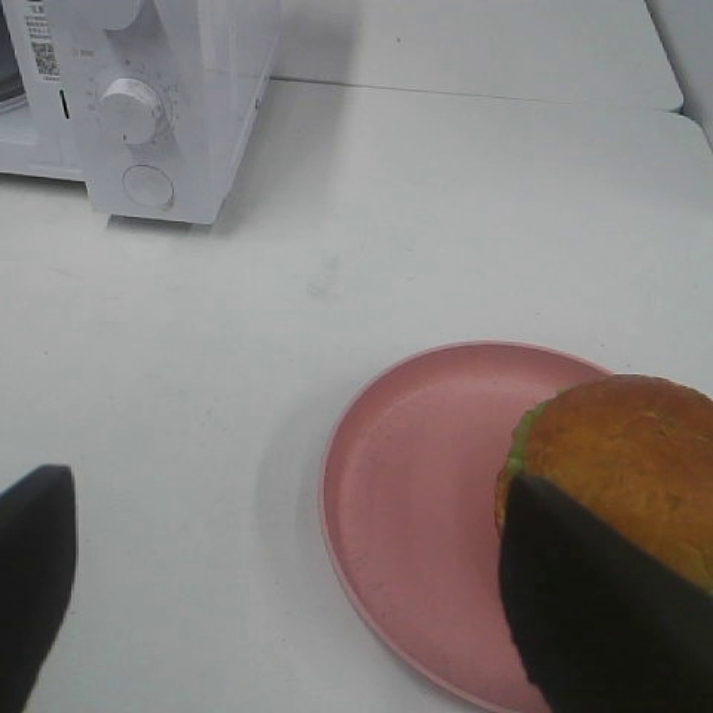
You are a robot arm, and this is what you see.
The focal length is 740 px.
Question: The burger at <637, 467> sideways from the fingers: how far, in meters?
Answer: 0.140m right

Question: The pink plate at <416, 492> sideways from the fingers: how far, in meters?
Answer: 0.067m right

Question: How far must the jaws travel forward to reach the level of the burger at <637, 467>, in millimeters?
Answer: 157mm

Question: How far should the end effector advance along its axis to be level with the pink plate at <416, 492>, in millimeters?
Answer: 231mm

